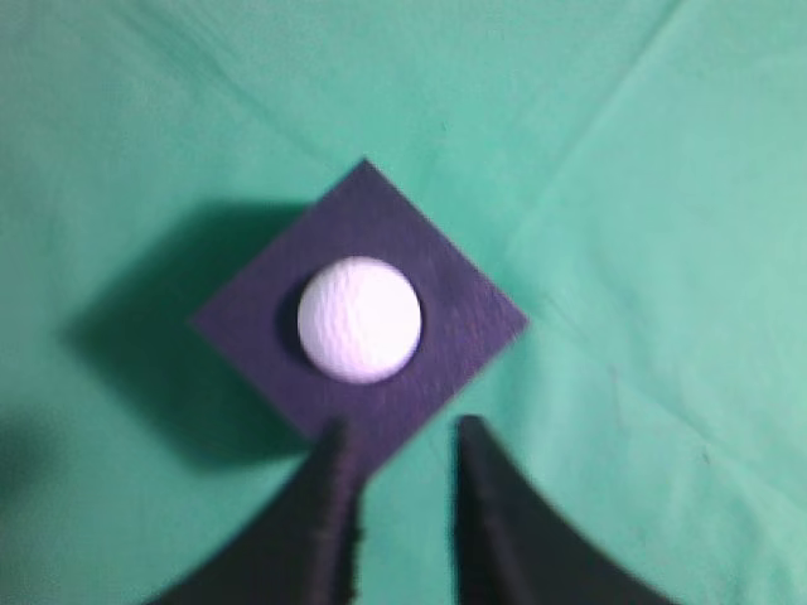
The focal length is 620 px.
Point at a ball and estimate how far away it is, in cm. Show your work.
Pixel: (358, 320)
Opposite edges: (359, 257), (359, 383)
Size in the image = 383 - 257 = 126 px
True size ≈ 4.1 cm
Distance from the camera = focal length · true size / size in the image = 620 · 4.1 / 126 = 20.2 cm
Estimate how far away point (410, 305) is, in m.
0.196
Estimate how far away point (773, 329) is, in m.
0.295
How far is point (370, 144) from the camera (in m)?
0.298
